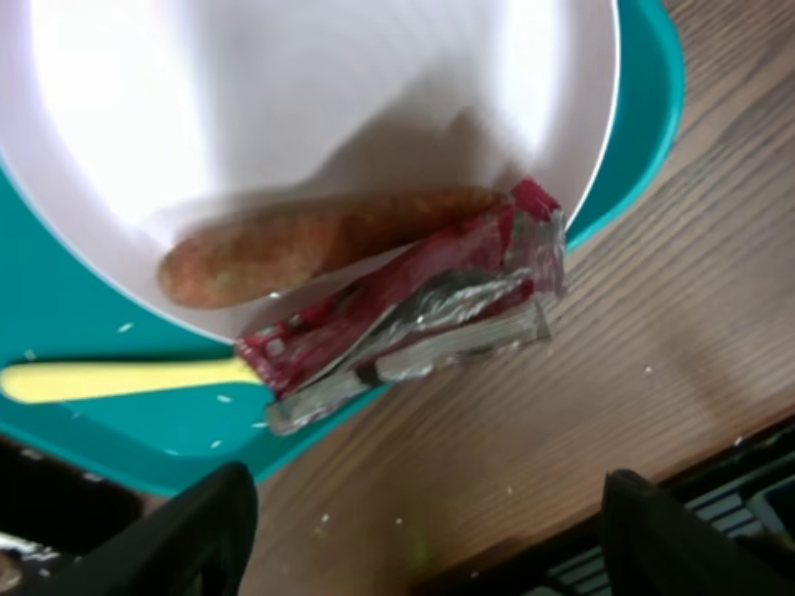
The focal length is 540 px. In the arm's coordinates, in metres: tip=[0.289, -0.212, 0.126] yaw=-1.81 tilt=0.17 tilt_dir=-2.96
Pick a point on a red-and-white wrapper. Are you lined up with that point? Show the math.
Red-and-white wrapper: at (441, 308)
Spot straight below the gripper: (407, 216)
Gap right in the image ≈ 0.008 m
Gap up in the image ≈ -0.009 m
Image right, in the arm's axes = (cos(yaw), sin(yaw)) = (cos(-1.81), sin(-1.81)) = (-0.237, -0.972)
Image up, in the arm's axes = (-sin(yaw), cos(yaw)) = (0.972, -0.237)
Move = gap right × image right + gap up × image up = 0.008 × (-0.237, -0.972) + (-0.009) × (0.972, -0.237) = (-0.011, -0.006) m
New position = tip + move = (0.289, -0.212) + (-0.011, -0.006) = (0.278, -0.218) m
Length of the move = √((-0.011)² + (-0.006)²) = 0.013 m
Lined up (within 0.02 m)? 0.013 < 0.02, so yes
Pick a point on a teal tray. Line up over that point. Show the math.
Teal tray: at (0, 297)
Spot straight below the gripper: (407, 216)
Gap right in the image ≈ -0.162 m
Gap up in the image ≈ -0.041 m
Image right, in the arm's axes = (cos(yaw), sin(yaw)) = (cos(-1.81), sin(-1.81)) = (-0.237, -0.972)
Image up, in the arm's axes = (-sin(yaw), cos(yaw)) = (0.972, -0.237)
Move = gap right × image right + gap up × image up = -0.162 × (-0.237, -0.972) + (-0.041) × (0.972, -0.237) = (-0.001, 0.167) m
New position = tip + move = (0.289, -0.212) + (-0.001, 0.167) = (0.288, -0.045) m
Length of the move = √((-0.001)² + 0.167²) = 0.167 m
Lined up to begin with (within 0.02 m)? 0.167 ≥ 0.02, so no
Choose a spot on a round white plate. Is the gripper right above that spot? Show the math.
Round white plate: at (176, 113)
Spot straight below the gripper: (407, 216)
Gap right in the image ≈ -0.074 m
Gap up in the image ≈ 0.031 m
Image right, in the arm's axes = (cos(yaw), sin(yaw)) = (cos(-1.81), sin(-1.81)) = (-0.237, -0.972)
Image up, in the arm's axes = (-sin(yaw), cos(yaw)) = (0.972, -0.237)
Move = gap right × image right + gap up × image up = -0.074 × (-0.237, -0.972) + 0.031 × (0.972, -0.237) = (0.048, 0.065) m
New position = tip + move = (0.289, -0.212) + (0.048, 0.065) = (0.337, -0.147) m
Length of the move = √(0.048² + 0.065²) = 0.081 m
Lined up (within 0.02 m)? 0.081 ≥ 0.02, so no
